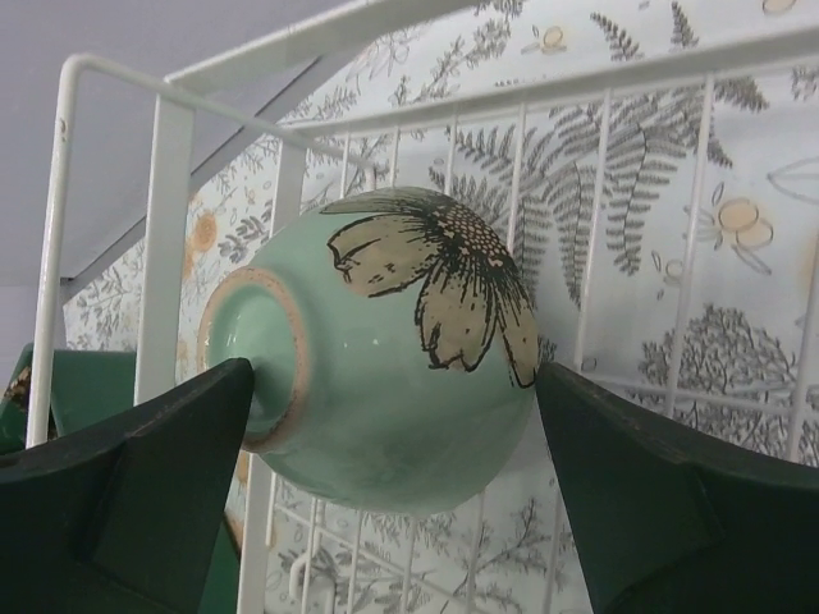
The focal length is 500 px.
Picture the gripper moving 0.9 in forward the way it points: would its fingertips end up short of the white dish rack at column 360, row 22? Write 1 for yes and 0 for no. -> 1
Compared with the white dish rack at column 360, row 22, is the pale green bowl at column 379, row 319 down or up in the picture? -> Down
